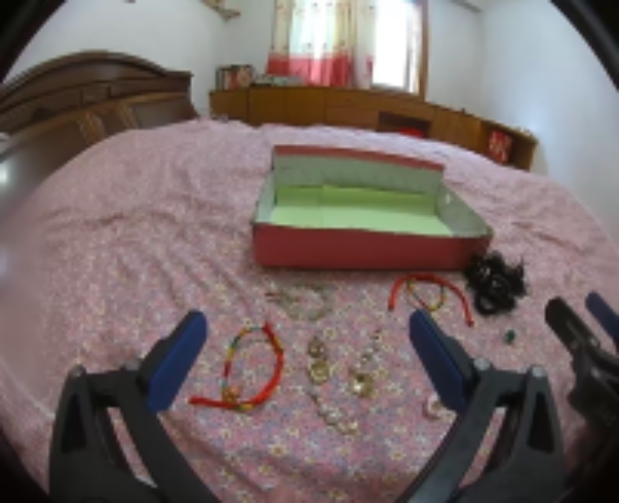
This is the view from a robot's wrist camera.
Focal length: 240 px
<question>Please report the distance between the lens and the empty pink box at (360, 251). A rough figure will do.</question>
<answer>22 centimetres</answer>
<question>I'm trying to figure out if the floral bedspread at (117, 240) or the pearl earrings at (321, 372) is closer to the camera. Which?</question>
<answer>the pearl earrings</answer>
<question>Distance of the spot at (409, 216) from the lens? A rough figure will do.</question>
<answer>34 centimetres</answer>
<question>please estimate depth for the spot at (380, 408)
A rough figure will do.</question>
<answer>13 centimetres</answer>
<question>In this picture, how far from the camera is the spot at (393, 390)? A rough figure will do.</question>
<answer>14 centimetres</answer>
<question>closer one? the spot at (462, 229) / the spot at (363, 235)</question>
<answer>the spot at (363, 235)</answer>
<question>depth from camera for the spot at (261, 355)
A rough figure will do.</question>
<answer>16 centimetres</answer>
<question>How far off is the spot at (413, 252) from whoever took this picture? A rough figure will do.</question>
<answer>22 centimetres</answer>
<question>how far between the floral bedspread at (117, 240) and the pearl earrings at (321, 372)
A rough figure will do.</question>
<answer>31 centimetres</answer>
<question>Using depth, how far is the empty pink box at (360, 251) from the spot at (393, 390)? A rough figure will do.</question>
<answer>13 centimetres</answer>
